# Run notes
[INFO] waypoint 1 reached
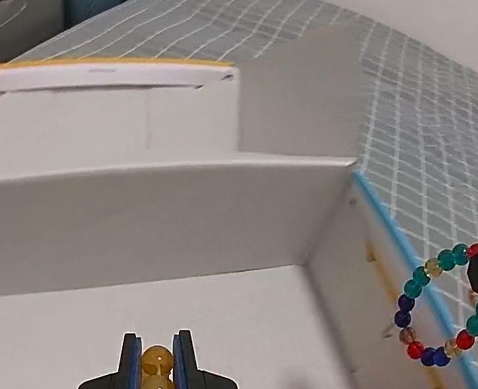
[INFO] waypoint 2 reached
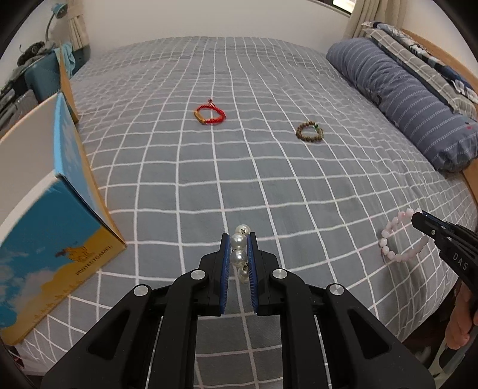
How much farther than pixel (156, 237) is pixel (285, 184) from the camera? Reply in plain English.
Along the optical axis, pixel (285, 184) is offset behind pixel (156, 237) by 5.4 cm.

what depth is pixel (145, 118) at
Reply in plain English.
Pixel (145, 118) sits 29.1 cm from the camera.

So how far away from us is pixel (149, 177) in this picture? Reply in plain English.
Pixel (149, 177) lies at roughly 21.0 cm from the camera.

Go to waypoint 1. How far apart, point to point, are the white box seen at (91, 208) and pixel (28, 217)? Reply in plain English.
The white box seen at (91, 208) and pixel (28, 217) sit about 4.2 cm from each other.

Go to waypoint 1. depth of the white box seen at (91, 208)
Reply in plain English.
From the lens, the white box seen at (91, 208) is about 24.8 cm away.

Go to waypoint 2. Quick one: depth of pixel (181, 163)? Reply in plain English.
Looking through the camera, pixel (181, 163) is about 23.0 cm away.

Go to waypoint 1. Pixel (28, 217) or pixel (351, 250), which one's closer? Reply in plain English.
Between pixel (351, 250) and pixel (28, 217), the one more in the foreground is pixel (28, 217).

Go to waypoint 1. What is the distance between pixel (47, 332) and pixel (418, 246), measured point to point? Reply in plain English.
Going straight from pixel (47, 332) to pixel (418, 246) covers 41.3 cm.

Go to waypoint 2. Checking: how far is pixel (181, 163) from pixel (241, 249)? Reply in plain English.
A string stretched from pixel (181, 163) to pixel (241, 249) would measure 15.5 cm.

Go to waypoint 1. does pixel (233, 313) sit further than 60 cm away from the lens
Nope

